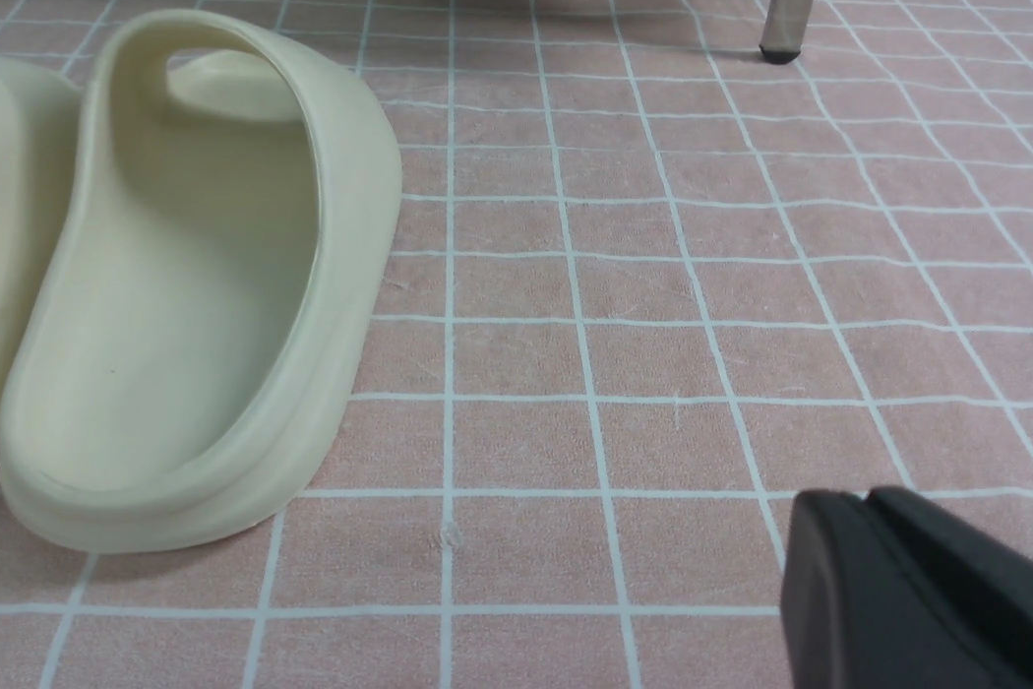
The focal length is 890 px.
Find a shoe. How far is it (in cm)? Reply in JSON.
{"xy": [182, 377], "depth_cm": 27.7}
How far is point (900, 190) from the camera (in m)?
0.413
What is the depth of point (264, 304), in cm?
30.3
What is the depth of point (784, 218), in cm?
39.0
